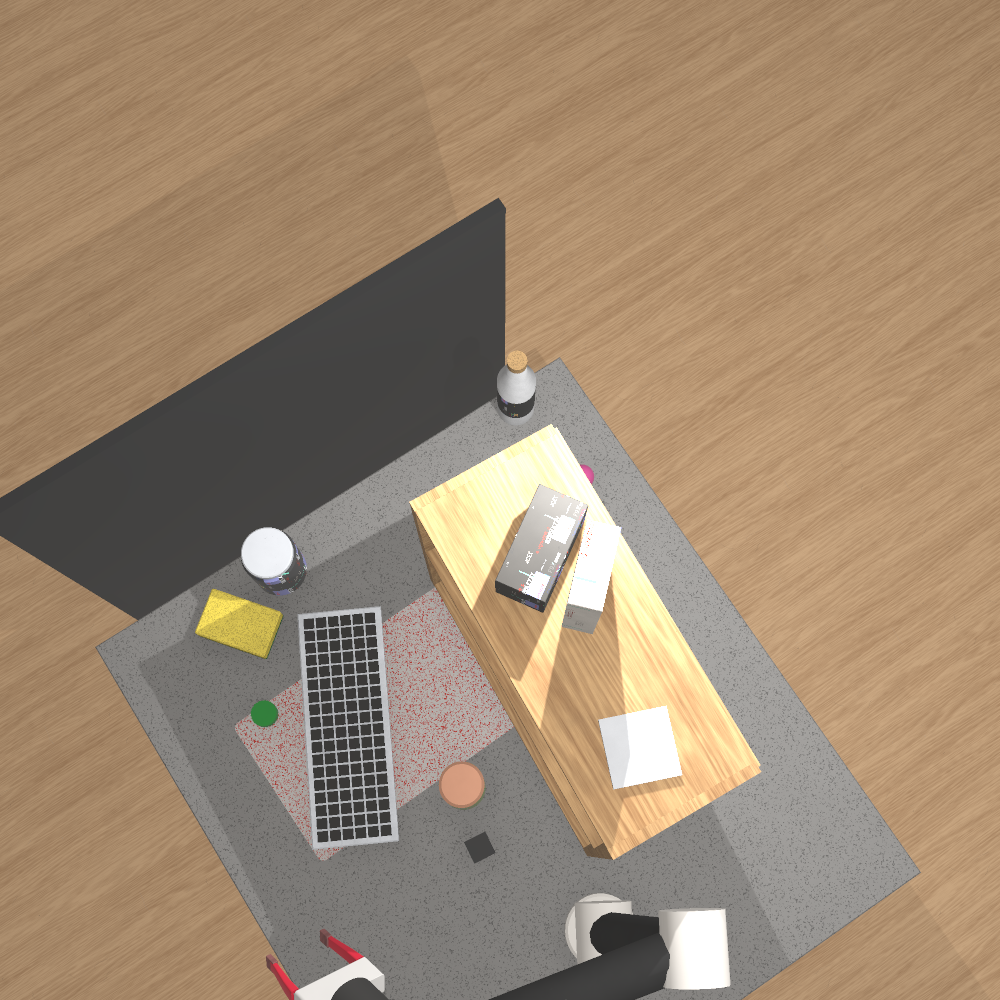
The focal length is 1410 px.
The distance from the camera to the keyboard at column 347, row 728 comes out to 7 ft.
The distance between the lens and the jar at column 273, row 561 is 7 ft.
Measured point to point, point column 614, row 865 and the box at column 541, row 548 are 2 ft apart.
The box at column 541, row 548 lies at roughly 5 ft from the camera.
